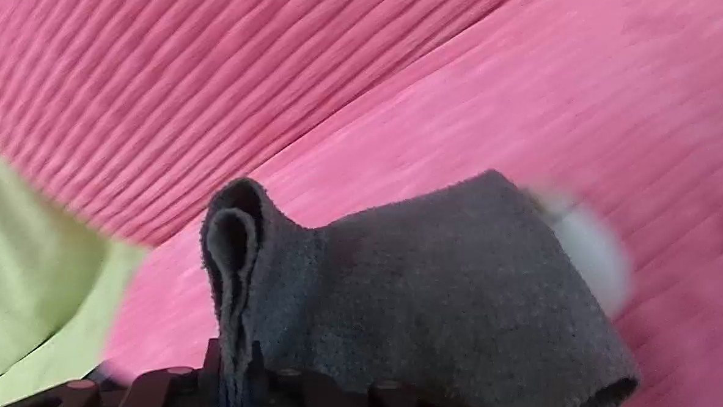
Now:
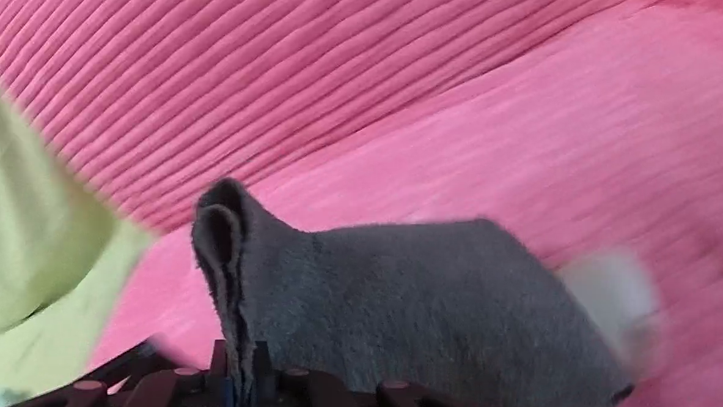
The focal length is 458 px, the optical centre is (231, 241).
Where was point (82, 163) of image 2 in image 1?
[57, 189]
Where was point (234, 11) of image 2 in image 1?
[173, 12]
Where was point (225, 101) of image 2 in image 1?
[183, 107]
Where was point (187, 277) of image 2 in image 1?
[170, 298]
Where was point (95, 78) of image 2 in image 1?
[50, 105]
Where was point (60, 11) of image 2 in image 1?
[3, 44]
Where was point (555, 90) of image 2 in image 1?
[539, 42]
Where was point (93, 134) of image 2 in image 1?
[61, 160]
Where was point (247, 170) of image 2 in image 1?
[221, 174]
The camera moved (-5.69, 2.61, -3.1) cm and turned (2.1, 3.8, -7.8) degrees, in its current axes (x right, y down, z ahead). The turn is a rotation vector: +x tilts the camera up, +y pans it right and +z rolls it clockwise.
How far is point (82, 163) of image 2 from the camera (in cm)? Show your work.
In image 1: (57, 189)
Lens distortion: too large to triangulate
Depth by eye ≈ 60.8 cm
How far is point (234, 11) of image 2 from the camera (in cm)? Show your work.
In image 1: (173, 12)
Lens distortion: too large to triangulate
Depth by eye ≈ 43.2 cm
